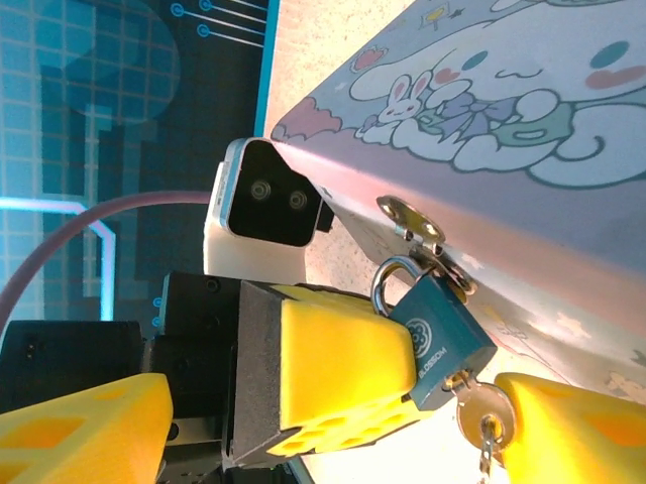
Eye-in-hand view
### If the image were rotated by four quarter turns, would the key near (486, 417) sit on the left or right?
right

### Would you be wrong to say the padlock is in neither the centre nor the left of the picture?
no

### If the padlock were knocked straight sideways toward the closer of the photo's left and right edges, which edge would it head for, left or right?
right

